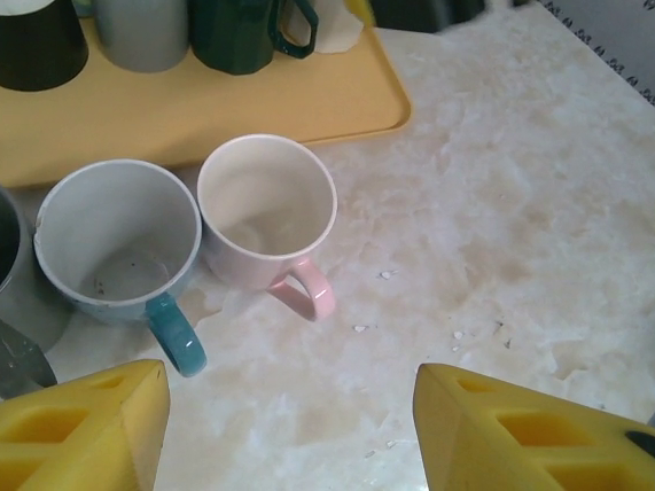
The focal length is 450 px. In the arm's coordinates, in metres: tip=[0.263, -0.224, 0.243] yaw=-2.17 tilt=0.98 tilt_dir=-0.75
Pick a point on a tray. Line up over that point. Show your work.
Tray: pixel (158, 112)
Where the gripper would land: (209, 440)
Offset right in the picture ≈ -0.068 m
Offset up in the picture ≈ 0.250 m
Picture right, in the arm's axes = (cos(yaw), sin(yaw)) = (cos(-2.17), sin(-2.17)) = (-0.564, -0.826)
Picture up, in the arm's axes = (-sin(yaw), cos(yaw)) = (0.826, -0.564)
Move = offset right * picture right + offset up * picture up = -0.068 * (-0.564, -0.826) + 0.250 * (0.826, -0.564) = (0.245, -0.085) m
Goal = tip + move = (0.263, -0.224) + (0.245, -0.085) = (0.508, -0.309) m
Distance to move = sqrt(0.245^2 + (-0.085)^2) = 0.259 m
Already lined up (within 0.02 m)? 0.259 >= 0.02, so no
